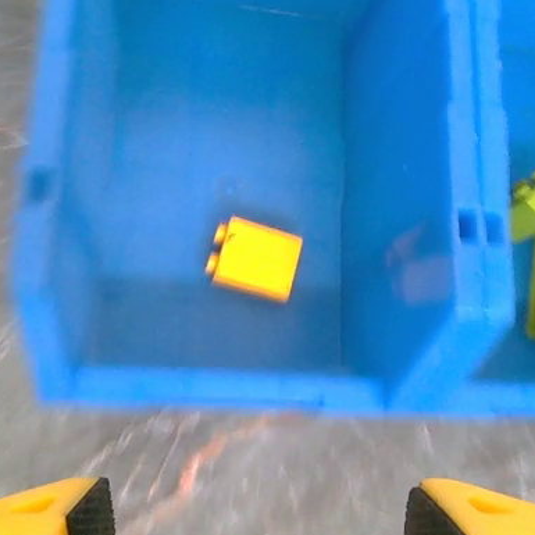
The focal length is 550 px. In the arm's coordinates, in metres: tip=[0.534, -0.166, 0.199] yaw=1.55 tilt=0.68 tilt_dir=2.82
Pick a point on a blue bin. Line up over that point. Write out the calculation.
Blue bin: at (331, 106)
Spot straight below the gripper: (178, 441)
Error right in the picture ≈ 0.082 m
Error up in the picture ≈ 0.183 m
Picture right, in the arm's axes = (cos(yaw), sin(yaw)) = (cos(1.55), sin(1.55)) = (0.021, 1.000)
Picture up, in the arm's axes = (-sin(yaw), cos(yaw)) = (-1.000, 0.021)
Move = error right · picture right + error up · picture up = 0.082 · (0.021, 1.000) + 0.183 · (-1.000, 0.021) = (-0.181, 0.086) m
Target = tip + move = (0.534, -0.166) + (-0.181, 0.086) = (0.353, -0.080) m
Length of the move = √((-0.181)² + 0.086²) = 0.200 m
Lined up before moving (within 0.02 m)? 0.200 ≥ 0.02, so no
